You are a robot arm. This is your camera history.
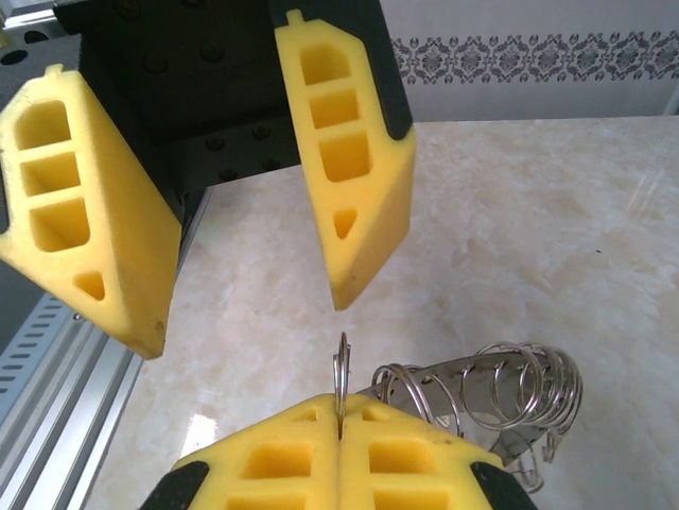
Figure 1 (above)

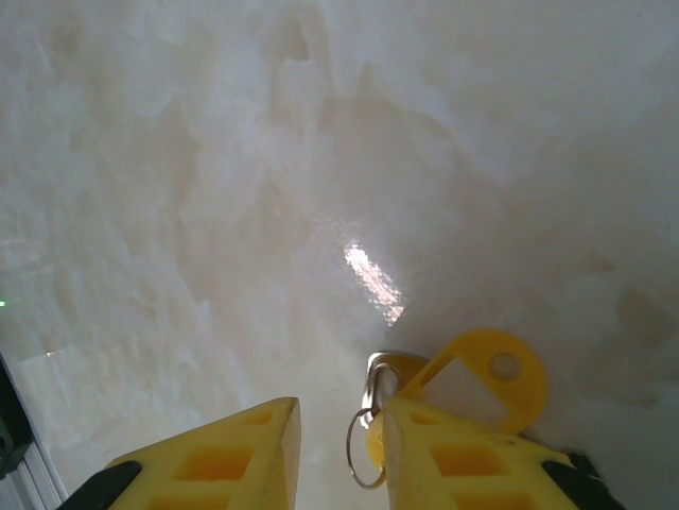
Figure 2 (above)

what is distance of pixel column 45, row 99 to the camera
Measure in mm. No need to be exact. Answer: ~177 mm
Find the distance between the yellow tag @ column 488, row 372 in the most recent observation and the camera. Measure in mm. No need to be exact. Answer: ~87 mm
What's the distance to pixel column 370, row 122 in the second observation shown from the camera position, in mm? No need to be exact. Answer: ~96 mm
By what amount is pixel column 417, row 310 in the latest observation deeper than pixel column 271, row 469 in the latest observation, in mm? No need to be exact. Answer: ~33 mm
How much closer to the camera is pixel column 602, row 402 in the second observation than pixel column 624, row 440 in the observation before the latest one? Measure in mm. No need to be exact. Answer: 214 mm
